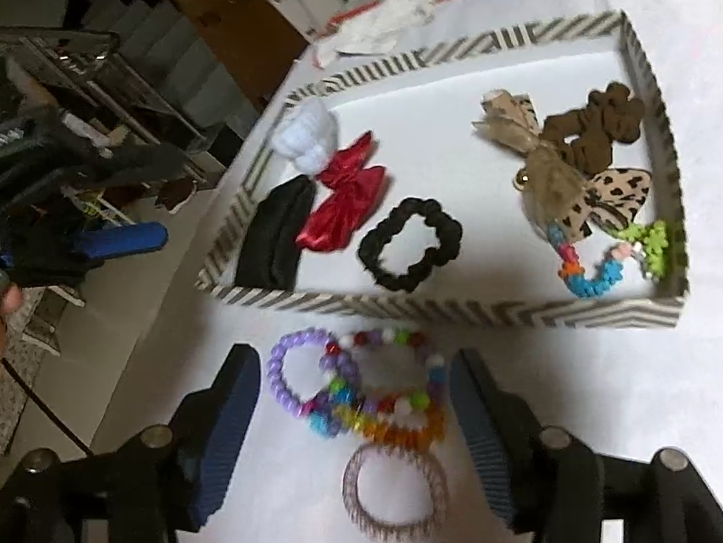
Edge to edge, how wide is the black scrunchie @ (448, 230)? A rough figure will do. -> 6 cm
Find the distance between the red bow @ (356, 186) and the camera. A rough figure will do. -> 30 cm
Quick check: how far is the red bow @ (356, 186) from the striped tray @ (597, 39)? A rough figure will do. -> 22 cm
